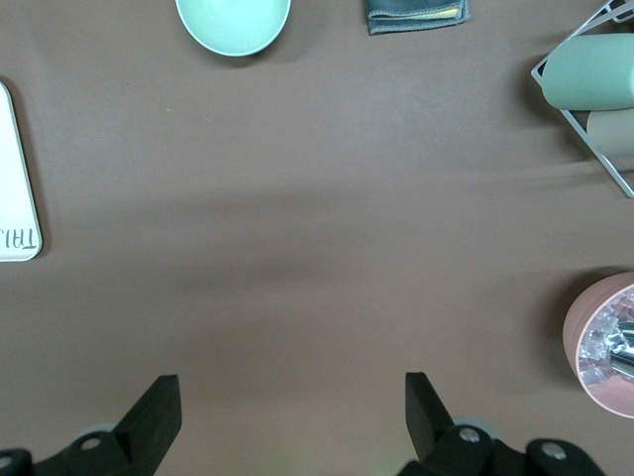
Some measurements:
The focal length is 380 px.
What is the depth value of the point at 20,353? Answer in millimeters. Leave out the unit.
632
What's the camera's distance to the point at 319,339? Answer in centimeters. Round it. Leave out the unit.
60
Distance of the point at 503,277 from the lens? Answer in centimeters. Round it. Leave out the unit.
56
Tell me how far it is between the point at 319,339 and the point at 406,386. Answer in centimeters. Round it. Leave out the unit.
46
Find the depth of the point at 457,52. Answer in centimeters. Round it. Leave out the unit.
49
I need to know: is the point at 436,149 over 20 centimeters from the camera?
yes
